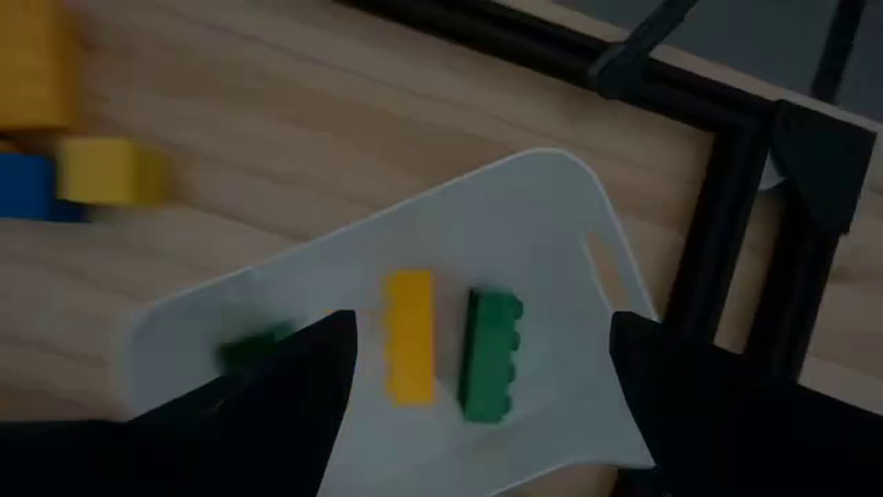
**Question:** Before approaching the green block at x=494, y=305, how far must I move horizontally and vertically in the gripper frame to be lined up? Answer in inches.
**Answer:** 0.5 inches right, 1.9 inches down

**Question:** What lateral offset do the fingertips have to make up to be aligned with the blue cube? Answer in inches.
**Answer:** 8.1 inches left

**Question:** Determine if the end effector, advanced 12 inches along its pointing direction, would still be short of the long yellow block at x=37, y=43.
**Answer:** No

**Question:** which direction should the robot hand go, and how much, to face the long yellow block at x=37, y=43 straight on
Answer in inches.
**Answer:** 8.1 inches left, 2.9 inches up

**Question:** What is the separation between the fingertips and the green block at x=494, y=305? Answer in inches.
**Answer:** About 4.5 inches

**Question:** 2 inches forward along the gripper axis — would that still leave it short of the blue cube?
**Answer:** Yes

